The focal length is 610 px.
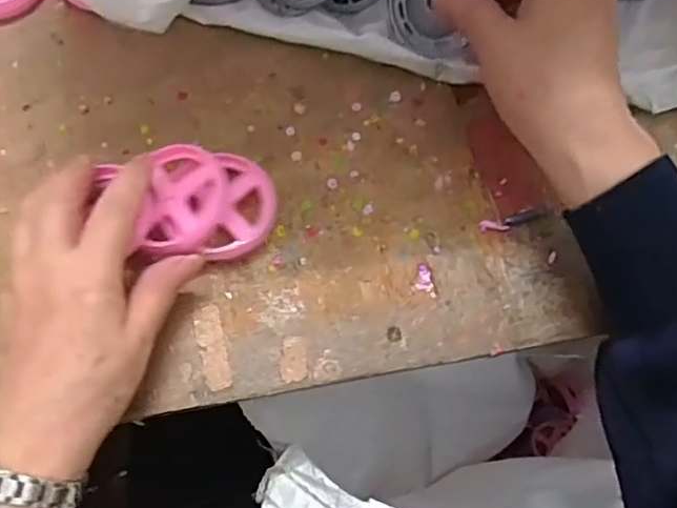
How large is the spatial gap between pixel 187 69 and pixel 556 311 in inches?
10.57

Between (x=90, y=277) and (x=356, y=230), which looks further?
(x=356, y=230)

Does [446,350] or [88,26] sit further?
[88,26]

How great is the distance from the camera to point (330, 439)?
2.006ft

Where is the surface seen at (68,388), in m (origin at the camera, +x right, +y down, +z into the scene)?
(-0.120, 0.060, 0.256)

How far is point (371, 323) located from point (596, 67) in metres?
0.166

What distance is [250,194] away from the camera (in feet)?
1.170

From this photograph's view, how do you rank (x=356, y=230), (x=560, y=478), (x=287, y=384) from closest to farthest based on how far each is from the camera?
(x=287, y=384), (x=356, y=230), (x=560, y=478)

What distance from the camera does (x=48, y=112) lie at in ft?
1.233

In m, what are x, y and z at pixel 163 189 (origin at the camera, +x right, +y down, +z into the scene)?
(-0.100, -0.036, 0.344)

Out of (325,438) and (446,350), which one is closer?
(446,350)

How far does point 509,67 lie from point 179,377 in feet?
0.759

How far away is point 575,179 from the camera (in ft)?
1.018

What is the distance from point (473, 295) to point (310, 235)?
0.099 meters

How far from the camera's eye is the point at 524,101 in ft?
1.056

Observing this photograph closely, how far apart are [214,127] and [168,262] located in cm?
11.2

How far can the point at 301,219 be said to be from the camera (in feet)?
1.184

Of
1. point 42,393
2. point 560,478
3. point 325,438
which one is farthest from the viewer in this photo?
point 325,438

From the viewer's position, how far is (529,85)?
0.319m

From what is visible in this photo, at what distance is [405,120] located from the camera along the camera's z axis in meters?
0.393

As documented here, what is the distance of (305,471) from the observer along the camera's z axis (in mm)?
371

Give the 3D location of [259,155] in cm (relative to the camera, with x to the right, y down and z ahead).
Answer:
(-4.9, -5.9, 37.6)

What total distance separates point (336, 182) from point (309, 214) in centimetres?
2.7
